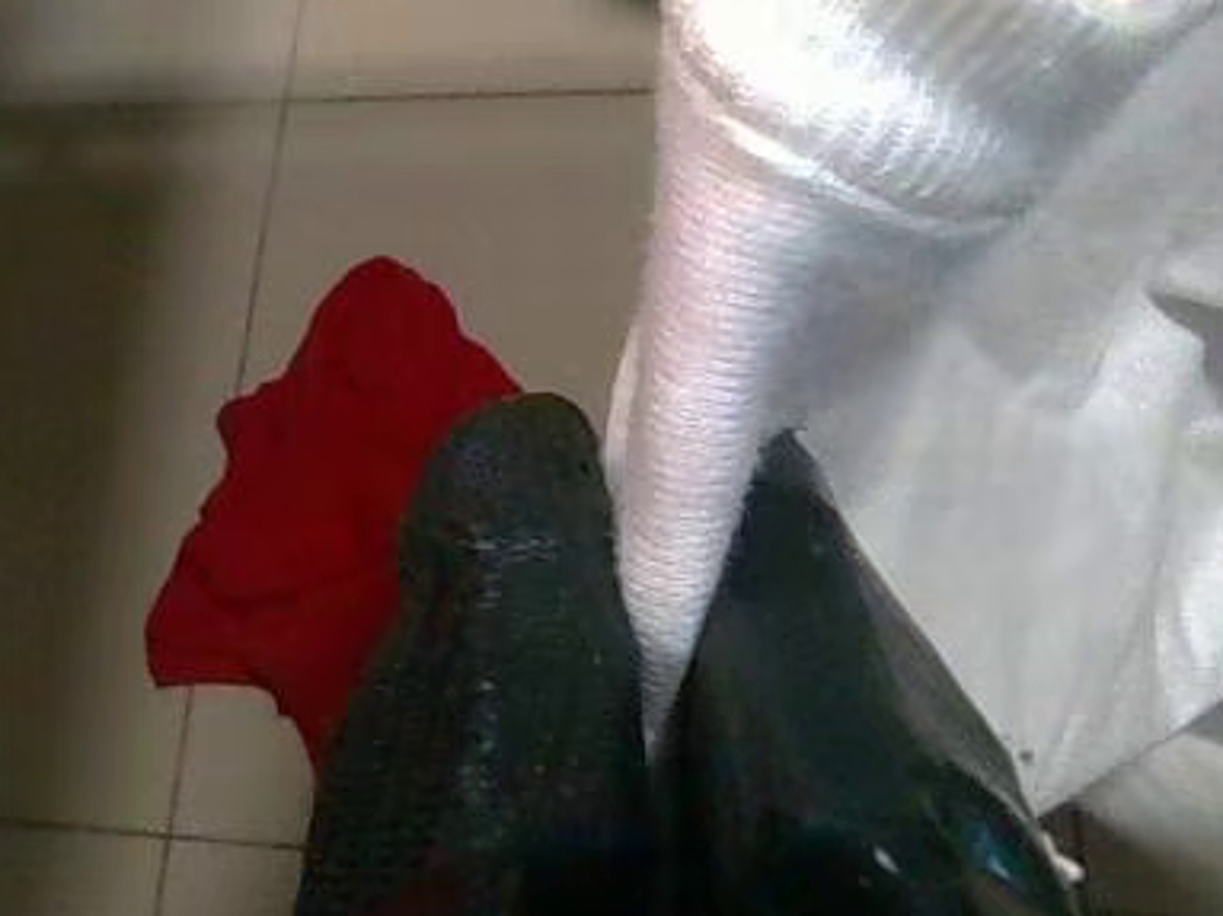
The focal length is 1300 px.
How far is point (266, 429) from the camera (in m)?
0.937
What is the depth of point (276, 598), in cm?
88.9
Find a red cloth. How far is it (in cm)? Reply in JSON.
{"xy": [279, 598], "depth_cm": 88.8}
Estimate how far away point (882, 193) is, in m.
0.061
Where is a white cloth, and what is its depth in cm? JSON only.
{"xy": [1001, 196], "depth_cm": 6.4}
